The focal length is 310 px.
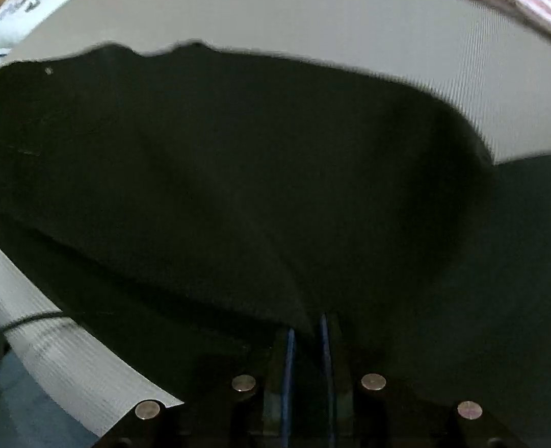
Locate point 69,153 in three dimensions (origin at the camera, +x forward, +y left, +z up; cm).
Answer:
(19.2, 15.5, 5.4)

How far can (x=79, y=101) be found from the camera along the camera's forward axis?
0.21 m

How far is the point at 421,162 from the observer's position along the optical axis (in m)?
0.15

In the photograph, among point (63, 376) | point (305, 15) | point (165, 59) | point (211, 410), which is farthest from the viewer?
point (305, 15)

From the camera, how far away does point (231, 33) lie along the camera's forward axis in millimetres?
273

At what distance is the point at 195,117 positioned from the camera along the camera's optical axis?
0.610 ft

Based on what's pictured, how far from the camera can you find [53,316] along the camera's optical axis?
0.17 meters

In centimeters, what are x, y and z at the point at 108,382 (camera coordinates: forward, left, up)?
(14.7, 10.1, -9.0)

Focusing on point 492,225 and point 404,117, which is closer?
point 492,225

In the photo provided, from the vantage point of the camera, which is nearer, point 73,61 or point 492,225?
point 492,225

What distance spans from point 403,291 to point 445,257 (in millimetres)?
26

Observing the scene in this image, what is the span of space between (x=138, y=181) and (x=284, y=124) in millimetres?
91

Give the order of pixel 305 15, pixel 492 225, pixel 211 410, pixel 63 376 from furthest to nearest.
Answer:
pixel 305 15, pixel 63 376, pixel 492 225, pixel 211 410

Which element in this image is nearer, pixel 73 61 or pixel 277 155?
pixel 277 155

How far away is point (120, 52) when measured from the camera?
0.23 meters

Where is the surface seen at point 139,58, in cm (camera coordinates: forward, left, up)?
(22.3, 11.9, 14.1)

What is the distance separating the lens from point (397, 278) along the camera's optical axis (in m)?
0.13

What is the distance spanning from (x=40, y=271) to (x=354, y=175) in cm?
20.5

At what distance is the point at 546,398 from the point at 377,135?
0.17m

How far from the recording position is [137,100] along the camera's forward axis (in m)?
0.20

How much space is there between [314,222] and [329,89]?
9.5 centimetres

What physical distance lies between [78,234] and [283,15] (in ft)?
0.93

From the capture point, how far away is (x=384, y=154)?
15.6 cm
